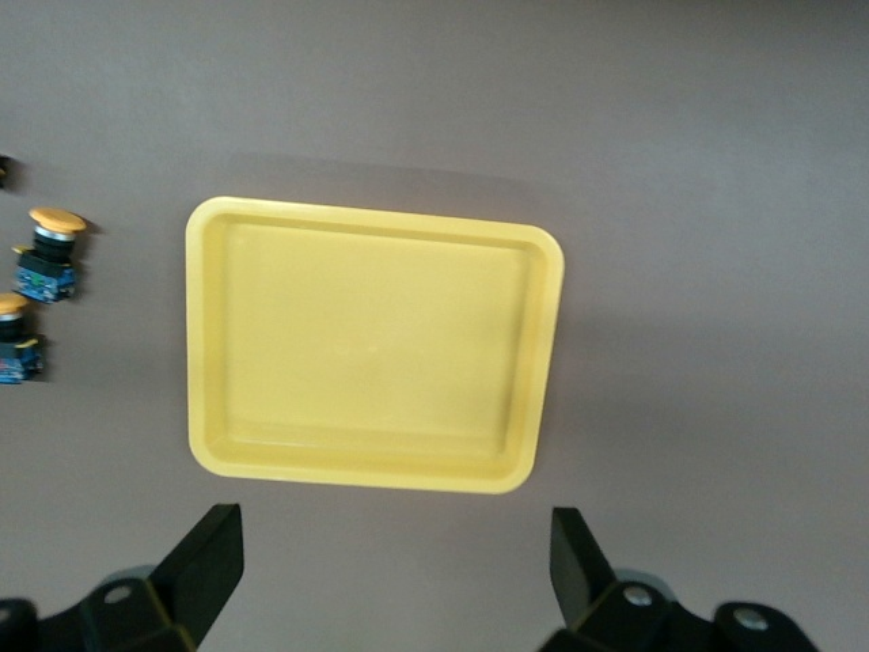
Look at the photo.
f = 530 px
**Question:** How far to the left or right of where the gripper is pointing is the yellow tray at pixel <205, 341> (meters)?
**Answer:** My estimate is 0.200 m to the left.

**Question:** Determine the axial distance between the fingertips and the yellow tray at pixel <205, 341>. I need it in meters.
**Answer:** The yellow tray at pixel <205, 341>: 0.324 m.

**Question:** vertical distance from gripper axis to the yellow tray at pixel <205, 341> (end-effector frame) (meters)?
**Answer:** Jog 0.010 m up.

